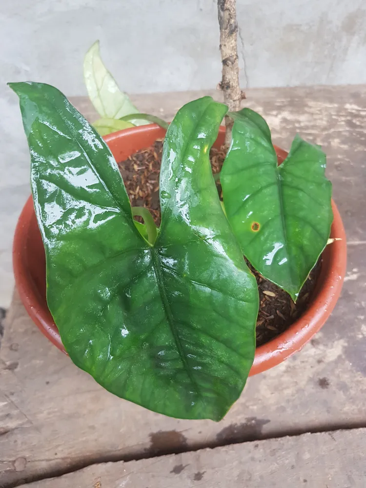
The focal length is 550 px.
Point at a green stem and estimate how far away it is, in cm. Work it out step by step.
Pixel: (146, 118)
Endpoints: (121, 117), (168, 123)
Size in pixels = √((168 − 121)² + (123 − 117)²) = 47 px
Physical size ≈ 4.5 cm
Distance from the camera = focal length × physical size ÷ size in pixels = 550 × 4.5 ÷ 47 = 52.7 cm
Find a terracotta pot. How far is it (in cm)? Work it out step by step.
Pixel: (264, 354)
Endpoints: (15, 236), (339, 293)
Size in pixels = √((339 − 15)² + (293 − 236)²) = 329 px
Physical size ≈ 26.4 cm
Distance from the camera = focal length × physical size ÷ size in pixels = 550 × 26.4 ÷ 329 = 44.1 cm
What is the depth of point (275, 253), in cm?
38.3
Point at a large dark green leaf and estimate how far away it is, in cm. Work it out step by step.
Pixel: (138, 283)
Endpoints: (48, 86), (212, 417)
Size in pixels = √((212 − 48)² + (417 − 86)²) = 369 px
Physical size ≈ 22.6 cm
Distance from the camera = focal length × physical size ÷ size in pixels = 550 × 22.6 ÷ 369 = 33.7 cm
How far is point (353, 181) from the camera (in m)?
0.635
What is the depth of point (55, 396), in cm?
51.4
